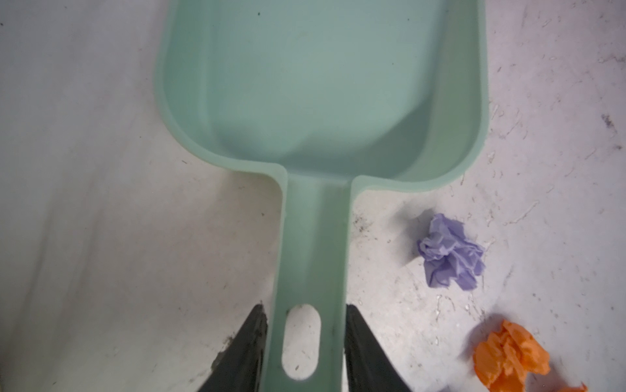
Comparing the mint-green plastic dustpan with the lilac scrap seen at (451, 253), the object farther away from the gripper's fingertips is the mint-green plastic dustpan.
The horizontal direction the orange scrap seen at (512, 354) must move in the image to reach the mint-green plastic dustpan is left.
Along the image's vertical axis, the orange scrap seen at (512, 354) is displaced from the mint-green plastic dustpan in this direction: down.
